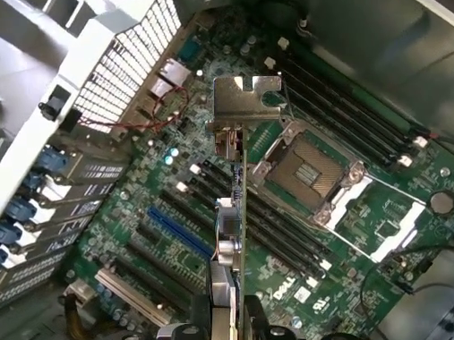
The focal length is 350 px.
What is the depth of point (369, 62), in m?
0.28
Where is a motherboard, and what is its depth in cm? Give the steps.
Position in the image: (353, 184)
Edges: (130, 126), (389, 309)
Apparent size = sqrt((389 - 130)**2 + (309 - 126)**2) = 317 px
Physical size ~ 29.7 cm
Distance = focal length * physical size / apparent size = 350 * 29.7 / 317 = 32.8 cm
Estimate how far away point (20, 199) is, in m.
0.23
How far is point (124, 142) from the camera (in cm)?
33.3
